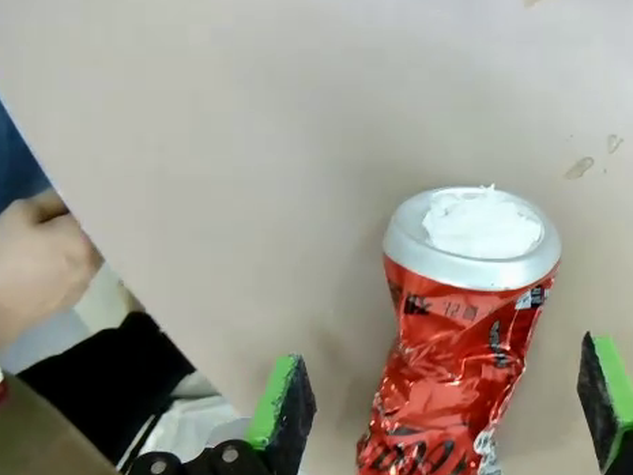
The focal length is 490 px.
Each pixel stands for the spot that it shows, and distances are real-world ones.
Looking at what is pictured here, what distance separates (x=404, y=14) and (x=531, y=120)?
5.8 cm

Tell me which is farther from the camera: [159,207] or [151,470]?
[159,207]

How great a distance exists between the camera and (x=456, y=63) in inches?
6.01

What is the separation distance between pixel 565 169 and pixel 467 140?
0.134 ft

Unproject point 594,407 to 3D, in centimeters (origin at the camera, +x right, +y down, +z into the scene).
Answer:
(7.4, 4.6, 11.3)

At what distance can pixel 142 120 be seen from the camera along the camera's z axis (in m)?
0.155

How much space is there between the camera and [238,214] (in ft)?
0.545

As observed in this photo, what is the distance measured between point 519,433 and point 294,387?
0.129 meters

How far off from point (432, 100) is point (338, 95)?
3.1 centimetres

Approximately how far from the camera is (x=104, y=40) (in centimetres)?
14.7

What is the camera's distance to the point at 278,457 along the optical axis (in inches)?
4.31

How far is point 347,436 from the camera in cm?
19.5

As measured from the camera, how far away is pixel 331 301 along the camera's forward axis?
176 mm

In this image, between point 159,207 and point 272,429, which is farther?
point 159,207

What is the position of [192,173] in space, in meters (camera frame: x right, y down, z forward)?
(-0.042, -0.021, 0.161)

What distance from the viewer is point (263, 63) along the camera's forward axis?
151mm

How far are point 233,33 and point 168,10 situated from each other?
0.024 metres

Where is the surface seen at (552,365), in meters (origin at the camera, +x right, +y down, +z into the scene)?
(0.100, 0.055, 0.190)

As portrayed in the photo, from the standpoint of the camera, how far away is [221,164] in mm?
161

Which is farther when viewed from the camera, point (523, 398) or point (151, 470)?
point (523, 398)

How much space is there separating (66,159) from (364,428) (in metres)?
0.155
